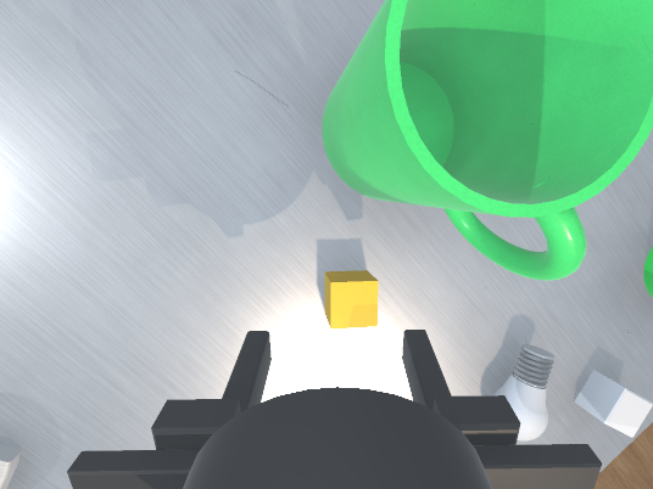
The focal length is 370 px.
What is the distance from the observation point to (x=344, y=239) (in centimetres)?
18.4

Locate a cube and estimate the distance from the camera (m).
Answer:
(613, 404), 0.196 m

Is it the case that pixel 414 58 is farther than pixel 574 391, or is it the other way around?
pixel 574 391

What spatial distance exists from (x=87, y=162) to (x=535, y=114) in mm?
177

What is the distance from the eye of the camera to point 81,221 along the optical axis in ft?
0.551

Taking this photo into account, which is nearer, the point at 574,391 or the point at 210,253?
the point at 210,253

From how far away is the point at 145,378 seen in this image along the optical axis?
0.597ft

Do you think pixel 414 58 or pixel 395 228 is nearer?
pixel 414 58

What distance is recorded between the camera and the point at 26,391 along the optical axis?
17.6 cm

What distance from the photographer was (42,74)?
0.158 meters

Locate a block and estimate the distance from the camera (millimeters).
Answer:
[351,299], 167 millimeters

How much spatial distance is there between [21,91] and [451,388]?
24.5 centimetres

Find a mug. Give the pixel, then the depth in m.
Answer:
(504,91), 0.136 m

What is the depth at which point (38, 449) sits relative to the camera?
0.592ft

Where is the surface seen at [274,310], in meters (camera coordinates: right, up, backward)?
(-0.025, -0.033, -0.185)

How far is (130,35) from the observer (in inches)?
6.28

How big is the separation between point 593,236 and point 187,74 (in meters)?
0.224

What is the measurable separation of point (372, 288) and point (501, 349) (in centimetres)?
9.5

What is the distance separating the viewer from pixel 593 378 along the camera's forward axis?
212 mm

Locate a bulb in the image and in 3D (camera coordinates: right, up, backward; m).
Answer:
[529, 391], at (0.104, -0.075, -0.186)

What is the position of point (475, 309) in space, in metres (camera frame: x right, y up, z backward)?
(0.081, -0.035, -0.199)
